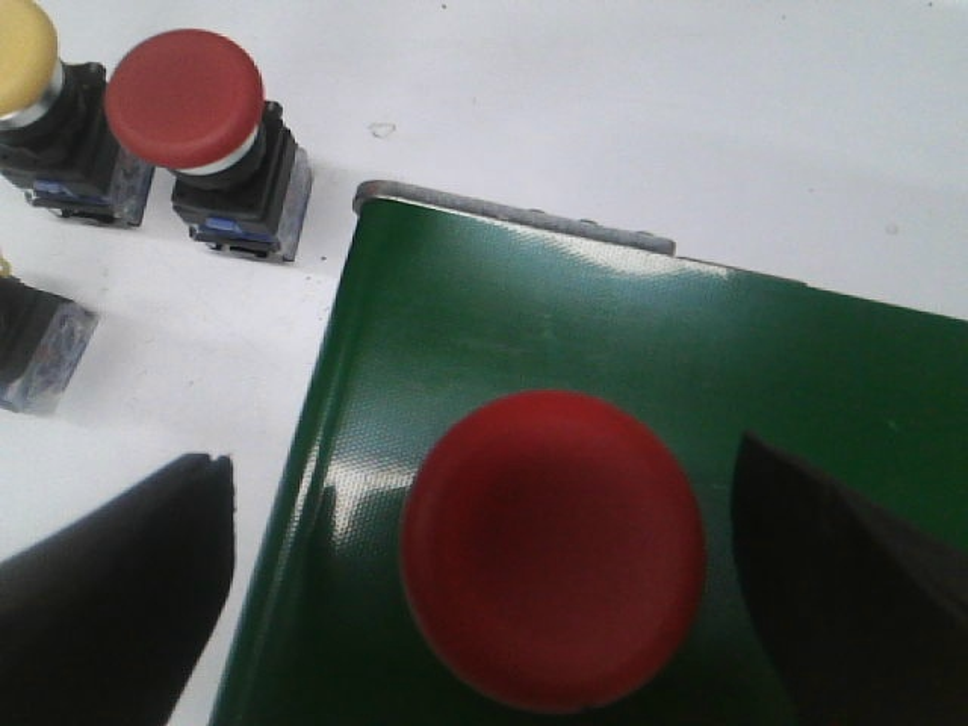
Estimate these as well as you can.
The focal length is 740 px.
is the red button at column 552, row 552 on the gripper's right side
Yes.
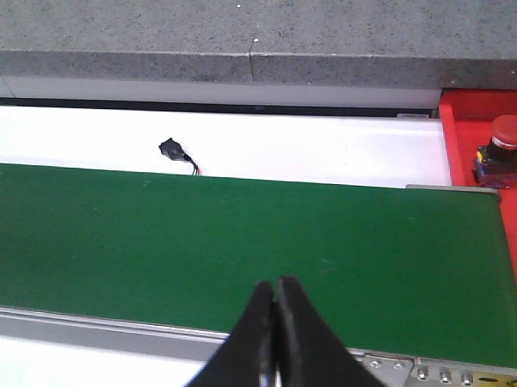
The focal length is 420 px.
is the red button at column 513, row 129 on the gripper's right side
Yes.
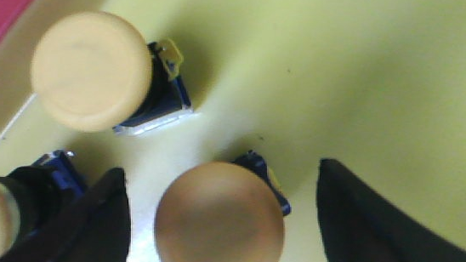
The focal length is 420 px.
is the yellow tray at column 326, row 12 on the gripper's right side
Yes.
